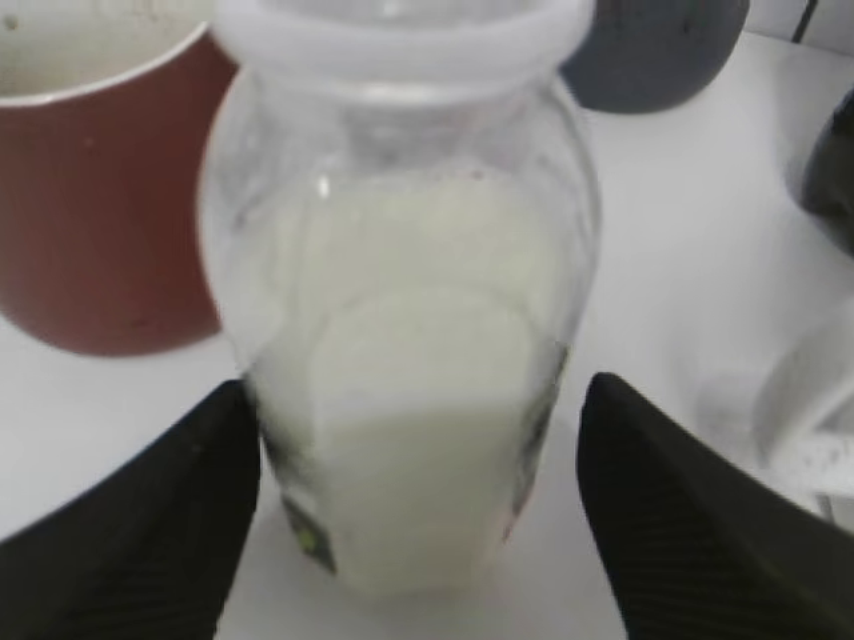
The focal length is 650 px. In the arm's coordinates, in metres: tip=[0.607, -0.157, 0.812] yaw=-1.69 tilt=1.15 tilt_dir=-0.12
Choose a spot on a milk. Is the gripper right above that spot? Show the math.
Milk: at (400, 387)
Spot straight below the gripper: (421, 527)
Error right in the image ≈ -0.003 m
Error up in the image ≈ -0.014 m, after correcting for the viewing angle (in raw pixels, the point is above the landing spot)
Image right, in the arm's axes = (cos(yaw), sin(yaw)) = (cos(-1.69), sin(-1.69)) = (-0.119, -0.993)
Image up, in the arm's axes = (-sin(yaw), cos(yaw)) = (0.993, -0.119)
Move = error right * image right + error up * image up = -0.003 * (-0.119, -0.993) + (-0.014) * (0.993, -0.119) = (-0.014, 0.005) m
New position = tip + move = (0.607, -0.157) + (-0.014, 0.005) = (0.593, -0.152) m
Length of the move = sqrt((-0.014)^2 + 0.005^2) = 0.015 m
Lined up (within 0.02 m)? 0.015 < 0.02, so yes
